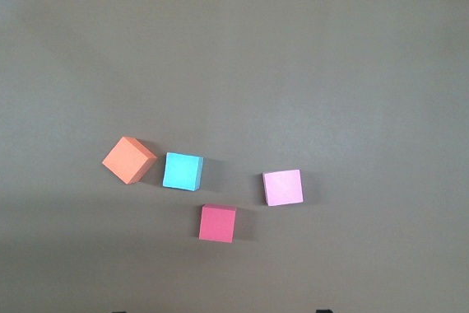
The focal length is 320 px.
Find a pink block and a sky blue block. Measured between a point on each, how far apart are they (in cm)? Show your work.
Pink block: at (217, 224), depth ≈ 57.5 cm
Sky blue block: at (182, 168), depth ≈ 56.7 cm
Offset across the image ≈ 11.8 cm
Depth offset = 57.5 - 56.7 = 0.8 cm
Distance = sqrt(offset across the image^2 + depth offset^2) = sqrt(11.8^2 + 0.8^2) = 11.8 cm
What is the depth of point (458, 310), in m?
0.65
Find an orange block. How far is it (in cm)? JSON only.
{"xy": [129, 160], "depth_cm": 56.4}
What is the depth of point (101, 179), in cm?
63.1
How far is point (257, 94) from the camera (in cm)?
60.5
